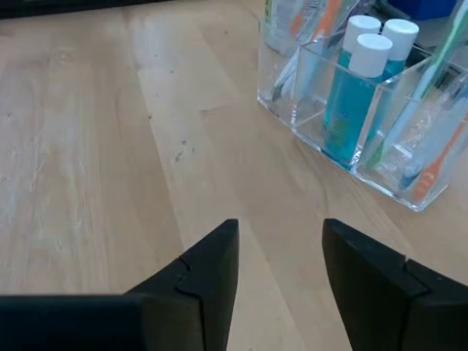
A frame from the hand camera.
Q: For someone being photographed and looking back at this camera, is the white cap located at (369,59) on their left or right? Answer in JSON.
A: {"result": "left"}
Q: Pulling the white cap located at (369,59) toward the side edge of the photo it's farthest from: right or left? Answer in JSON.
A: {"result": "left"}
